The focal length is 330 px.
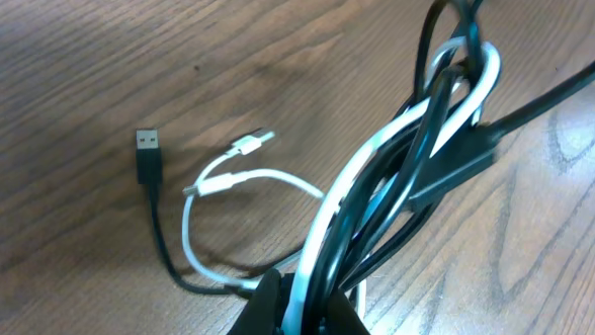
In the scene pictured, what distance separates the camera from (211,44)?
240 millimetres

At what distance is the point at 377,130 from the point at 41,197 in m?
0.225

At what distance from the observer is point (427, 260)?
0.772 feet

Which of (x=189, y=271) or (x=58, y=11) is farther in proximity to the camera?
(x=58, y=11)

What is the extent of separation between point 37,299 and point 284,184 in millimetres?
154

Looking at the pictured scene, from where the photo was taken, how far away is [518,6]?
0.328m

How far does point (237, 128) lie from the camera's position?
228mm

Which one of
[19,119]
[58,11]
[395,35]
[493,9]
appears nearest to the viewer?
[19,119]

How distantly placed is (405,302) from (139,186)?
192mm

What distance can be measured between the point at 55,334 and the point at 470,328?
0.260m

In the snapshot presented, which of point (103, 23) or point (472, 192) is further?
point (472, 192)

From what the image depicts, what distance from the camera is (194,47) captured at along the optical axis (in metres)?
0.237

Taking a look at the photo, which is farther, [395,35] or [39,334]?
[395,35]

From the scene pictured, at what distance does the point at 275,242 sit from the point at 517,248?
193 mm

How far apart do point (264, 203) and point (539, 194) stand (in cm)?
23.4

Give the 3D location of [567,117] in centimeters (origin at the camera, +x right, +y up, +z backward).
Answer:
(25.3, 4.7, -30.5)

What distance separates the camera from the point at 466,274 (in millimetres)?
240

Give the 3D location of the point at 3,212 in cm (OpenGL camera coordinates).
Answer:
(-16.6, -2.5, -18.4)

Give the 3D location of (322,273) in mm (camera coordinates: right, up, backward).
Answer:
(6, -24, -75)

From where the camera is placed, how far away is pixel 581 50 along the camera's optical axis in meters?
0.333

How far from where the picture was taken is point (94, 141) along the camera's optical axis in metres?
0.205

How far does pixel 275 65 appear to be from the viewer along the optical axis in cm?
24.8

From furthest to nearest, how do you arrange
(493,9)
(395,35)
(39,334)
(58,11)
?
(493,9)
(395,35)
(58,11)
(39,334)
